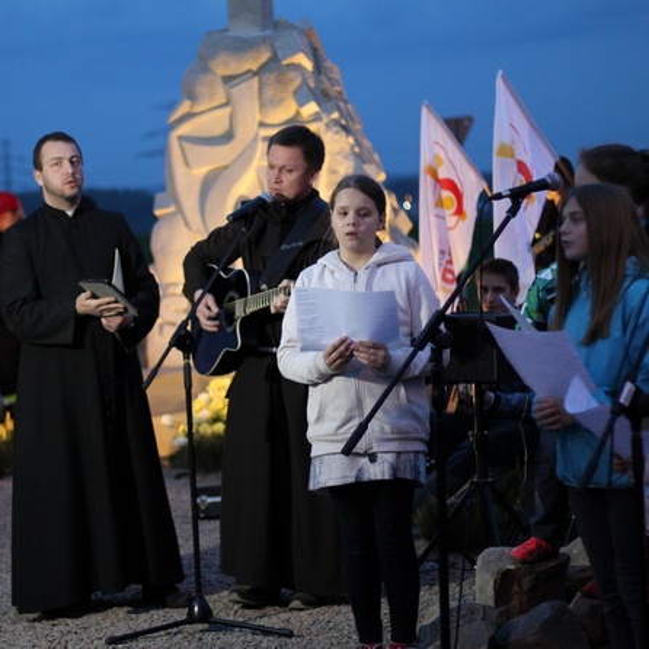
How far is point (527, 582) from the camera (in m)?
5.562
